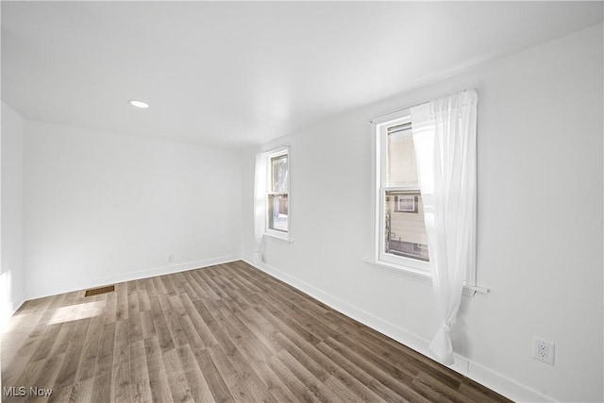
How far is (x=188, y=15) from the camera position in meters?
1.25

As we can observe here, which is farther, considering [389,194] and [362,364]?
[389,194]

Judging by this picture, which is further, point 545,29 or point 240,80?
point 240,80

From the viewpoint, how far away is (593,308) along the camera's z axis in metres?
1.34

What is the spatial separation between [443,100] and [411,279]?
1.56 meters

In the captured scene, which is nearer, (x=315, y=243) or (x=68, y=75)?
(x=68, y=75)

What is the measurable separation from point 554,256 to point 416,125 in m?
1.28

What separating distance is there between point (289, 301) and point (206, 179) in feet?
9.42

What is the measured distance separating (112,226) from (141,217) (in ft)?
1.28

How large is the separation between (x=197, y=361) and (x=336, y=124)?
109 inches

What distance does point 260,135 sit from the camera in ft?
12.4

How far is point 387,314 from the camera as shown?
7.75 feet

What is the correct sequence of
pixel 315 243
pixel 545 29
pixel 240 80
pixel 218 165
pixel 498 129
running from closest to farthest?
1. pixel 545 29
2. pixel 498 129
3. pixel 240 80
4. pixel 315 243
5. pixel 218 165

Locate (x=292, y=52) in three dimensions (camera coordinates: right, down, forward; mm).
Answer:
(-67, -1014, 1592)

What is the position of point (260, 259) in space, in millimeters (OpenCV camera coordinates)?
(-767, 1075, 4371)

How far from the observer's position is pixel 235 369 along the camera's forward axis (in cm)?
187

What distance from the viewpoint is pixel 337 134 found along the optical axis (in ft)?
9.36

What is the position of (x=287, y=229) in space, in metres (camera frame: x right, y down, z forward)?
(-0.24, 0.47, 3.92)

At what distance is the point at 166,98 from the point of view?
2352 mm

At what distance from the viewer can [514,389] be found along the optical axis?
160 cm

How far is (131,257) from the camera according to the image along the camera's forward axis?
3854mm

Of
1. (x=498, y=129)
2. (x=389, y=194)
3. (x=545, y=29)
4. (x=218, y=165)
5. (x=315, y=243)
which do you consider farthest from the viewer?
(x=218, y=165)

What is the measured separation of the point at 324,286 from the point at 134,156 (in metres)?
3.64
